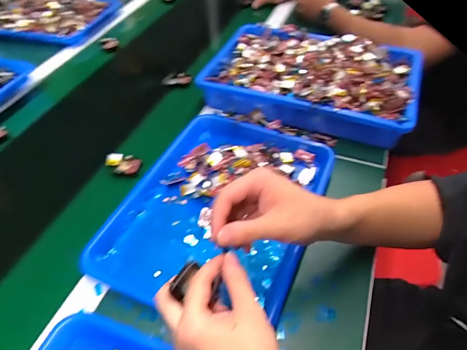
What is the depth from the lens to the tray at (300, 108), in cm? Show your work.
Edges: (202, 68), (419, 104)
Real size across the view ≈ 41.8 cm
Apparent size = √((419 − 202)² + (104 − 68)²) = 220 px
Focal length ≈ 340 px
Depth = focal length × real size ÷ apparent size = 340 × 41.8 ÷ 220 = 64.6 cm
